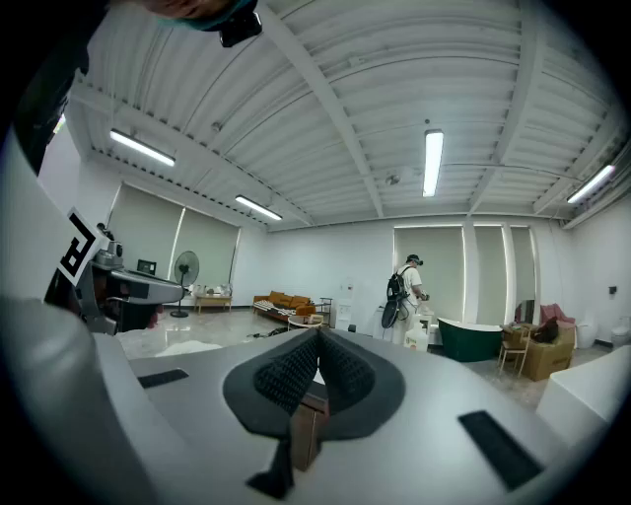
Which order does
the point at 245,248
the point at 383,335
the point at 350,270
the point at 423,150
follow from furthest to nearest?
the point at 245,248, the point at 350,270, the point at 383,335, the point at 423,150

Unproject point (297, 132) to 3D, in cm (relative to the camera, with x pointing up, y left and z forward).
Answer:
(168.3, 31.3, 172.7)

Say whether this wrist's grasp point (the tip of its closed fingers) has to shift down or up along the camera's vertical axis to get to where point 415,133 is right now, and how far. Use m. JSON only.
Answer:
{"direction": "up", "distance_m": 1.623}

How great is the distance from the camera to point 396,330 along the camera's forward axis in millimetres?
2292

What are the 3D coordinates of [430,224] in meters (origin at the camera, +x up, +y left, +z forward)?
(0.732, -2.712, 3.157)

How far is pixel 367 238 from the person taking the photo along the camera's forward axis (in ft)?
12.765

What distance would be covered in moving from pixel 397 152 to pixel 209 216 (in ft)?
17.218

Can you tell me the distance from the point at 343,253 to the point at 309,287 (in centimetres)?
143.5

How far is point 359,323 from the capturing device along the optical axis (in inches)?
136.11

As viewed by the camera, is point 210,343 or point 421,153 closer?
point 421,153

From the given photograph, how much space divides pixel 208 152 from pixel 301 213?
2.683 m

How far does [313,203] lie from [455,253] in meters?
3.705

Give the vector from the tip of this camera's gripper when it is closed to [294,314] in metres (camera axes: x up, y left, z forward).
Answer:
(-1.498, 0.652, 3.577)

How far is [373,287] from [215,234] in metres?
5.004

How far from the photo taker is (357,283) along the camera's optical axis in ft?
12.288

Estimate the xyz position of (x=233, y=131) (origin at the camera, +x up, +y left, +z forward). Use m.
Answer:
(1.799, 1.272, 1.649)

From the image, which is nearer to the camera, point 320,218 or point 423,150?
point 423,150

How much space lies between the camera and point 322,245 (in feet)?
14.814

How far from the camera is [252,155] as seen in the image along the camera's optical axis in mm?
2163

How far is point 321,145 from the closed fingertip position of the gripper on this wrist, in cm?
246.6

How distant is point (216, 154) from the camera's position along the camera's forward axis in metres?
2.050

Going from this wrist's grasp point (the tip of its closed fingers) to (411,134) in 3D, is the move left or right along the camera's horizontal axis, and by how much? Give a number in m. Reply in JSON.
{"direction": "right", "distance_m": 1.209}

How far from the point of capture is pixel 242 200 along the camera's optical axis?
3.002 m

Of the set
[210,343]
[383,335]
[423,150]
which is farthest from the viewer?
[383,335]

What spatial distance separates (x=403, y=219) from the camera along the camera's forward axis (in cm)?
351.4

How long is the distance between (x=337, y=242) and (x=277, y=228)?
2.424 m

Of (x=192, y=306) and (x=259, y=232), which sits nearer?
(x=192, y=306)
